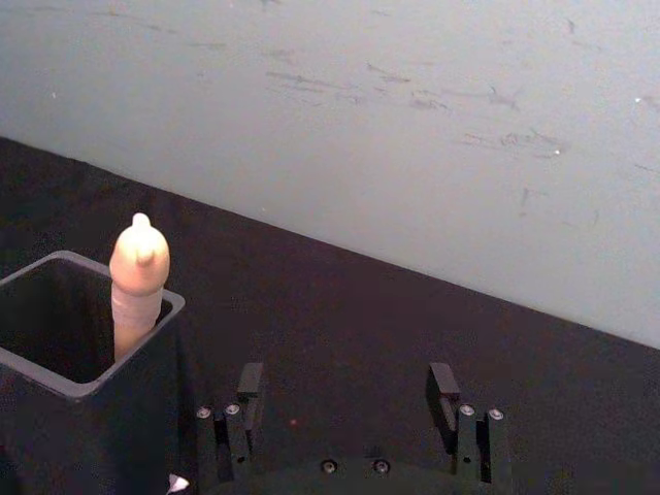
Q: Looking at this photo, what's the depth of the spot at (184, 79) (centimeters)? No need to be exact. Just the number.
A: 42
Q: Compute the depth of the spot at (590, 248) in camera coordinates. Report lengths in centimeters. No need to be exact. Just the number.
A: 37
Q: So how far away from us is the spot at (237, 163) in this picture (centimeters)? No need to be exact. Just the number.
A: 45
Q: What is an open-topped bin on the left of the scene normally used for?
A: It is normally used for holding or storing items.
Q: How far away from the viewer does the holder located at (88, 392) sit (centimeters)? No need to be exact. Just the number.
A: 12
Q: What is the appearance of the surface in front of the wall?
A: A dark, nearly black surface
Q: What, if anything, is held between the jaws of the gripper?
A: Nothing
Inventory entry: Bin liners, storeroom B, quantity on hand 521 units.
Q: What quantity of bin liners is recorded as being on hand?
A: 521 units
